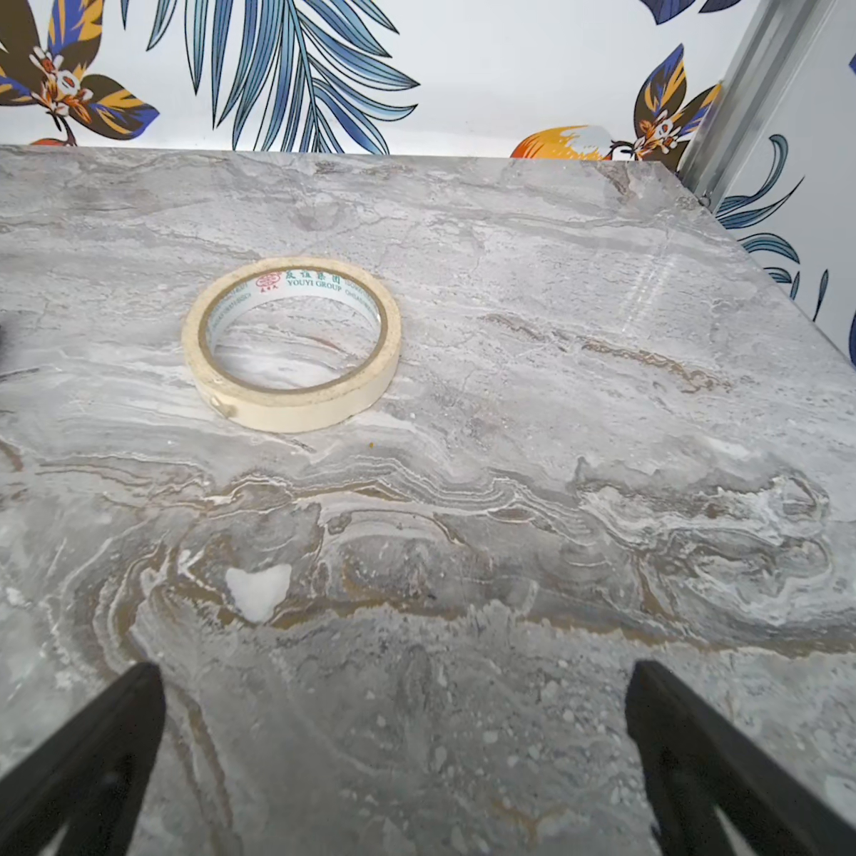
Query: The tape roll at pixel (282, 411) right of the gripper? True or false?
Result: false
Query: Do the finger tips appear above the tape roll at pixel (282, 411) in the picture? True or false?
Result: False.
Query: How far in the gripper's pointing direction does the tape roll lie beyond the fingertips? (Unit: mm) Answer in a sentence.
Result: Projected onto the approach axis, the distance from the fingertips to the tape roll comes to 110 millimetres.
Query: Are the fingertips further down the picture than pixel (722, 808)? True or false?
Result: False.
